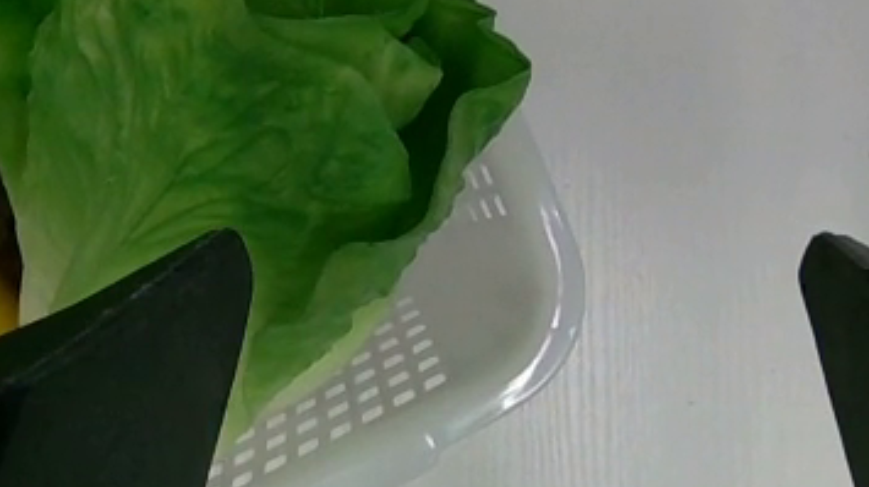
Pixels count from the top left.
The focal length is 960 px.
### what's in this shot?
A wrist-camera view of leafy green lettuce in a translucent white plastic basket on a white surface, with dark gripper fingers at either side.

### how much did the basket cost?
Can't tell from the photo.

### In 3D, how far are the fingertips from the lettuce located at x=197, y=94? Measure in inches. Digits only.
3.6

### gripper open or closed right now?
It's open.

